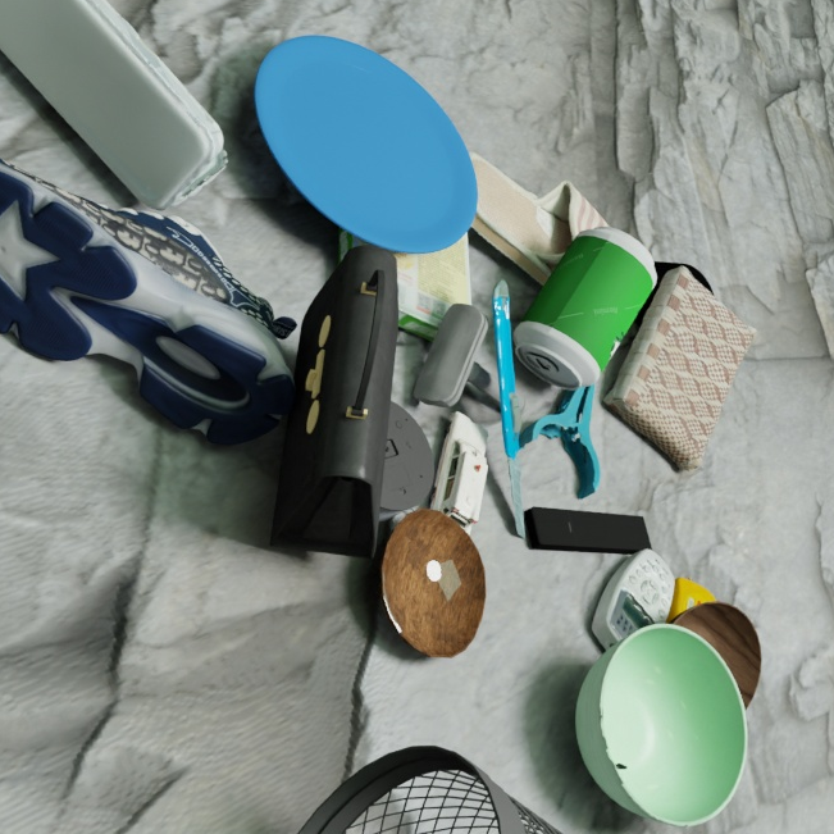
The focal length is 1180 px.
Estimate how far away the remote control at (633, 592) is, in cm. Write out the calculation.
Edges: (591, 621), (675, 583)
Physical size parallel to the image plane ≈ 8.1 cm
Size in the image = √((675 − 591)² + (621 − 583)²) = 92 px
Distance from the camera = focal length × physical size / size in the image = 1180 × 8.1 / 92 = 103.9 cm
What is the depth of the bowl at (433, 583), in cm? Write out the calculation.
Edges: (432, 509), (432, 657)
Physical size parallel to the image plane ≈ 11.1 cm
Size in the image = 657 − 509 = 148 px
Distance from the camera = focal length × physical size / size in the image = 1180 × 11.1 / 148 = 88.5 cm
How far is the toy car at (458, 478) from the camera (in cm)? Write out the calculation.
Edges: (468, 417), (450, 517)
Physical size parallel to the image plane ≈ 8.2 cm
Size in the image = √((468 − 450)² + (517 − 417)²) = 102 px
Distance from the camera = focal length × physical size / size in the image = 1180 × 8.2 / 102 = 94.9 cm
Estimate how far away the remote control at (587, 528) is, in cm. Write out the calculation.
Edges: (524, 528), (648, 534)
Physical size parallel to the image plane ≈ 11.0 cm
Size in the image = √((648 − 524)² + (534 − 528)²) = 124 px
Distance from the camera = focal length × physical size / size in the image = 1180 × 11.0 / 124 = 104.7 cm
